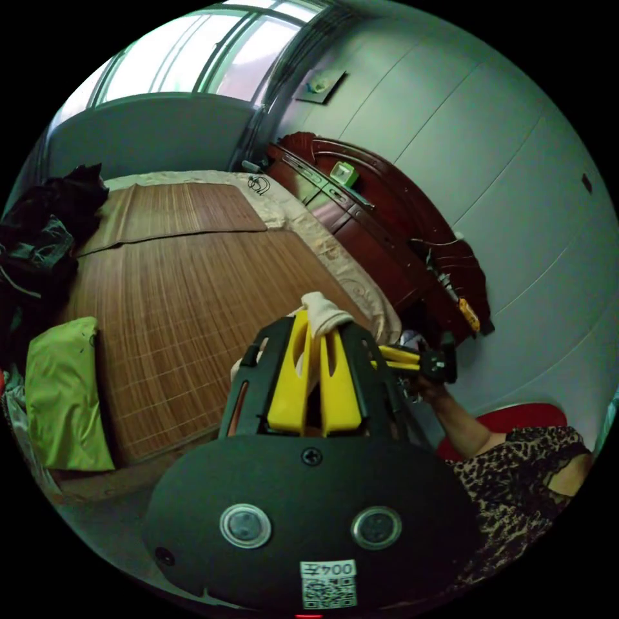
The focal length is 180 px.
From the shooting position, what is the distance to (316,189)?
224.8 centimetres

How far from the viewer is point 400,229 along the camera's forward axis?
2029 mm

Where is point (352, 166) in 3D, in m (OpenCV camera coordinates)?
(0.556, -2.094, 1.996)

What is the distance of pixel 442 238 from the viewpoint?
1.780 meters

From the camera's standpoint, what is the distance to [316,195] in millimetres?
2258

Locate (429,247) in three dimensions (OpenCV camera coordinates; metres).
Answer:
(1.476, -0.865, 1.909)

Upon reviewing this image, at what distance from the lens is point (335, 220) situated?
222.3cm

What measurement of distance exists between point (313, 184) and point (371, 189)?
85.0 cm

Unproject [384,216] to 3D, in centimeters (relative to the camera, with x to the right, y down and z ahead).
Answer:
(94.9, -131.4, 207.2)

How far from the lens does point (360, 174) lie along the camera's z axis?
6.642 ft

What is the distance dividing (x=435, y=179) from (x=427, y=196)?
27.7 centimetres

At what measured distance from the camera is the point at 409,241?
6.610 feet

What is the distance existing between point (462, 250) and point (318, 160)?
2.467m

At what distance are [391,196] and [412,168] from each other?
0.512m

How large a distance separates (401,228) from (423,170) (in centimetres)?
88.2

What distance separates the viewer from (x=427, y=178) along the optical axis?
161.0cm

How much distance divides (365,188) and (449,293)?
5.791ft

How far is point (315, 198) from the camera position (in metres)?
2.272
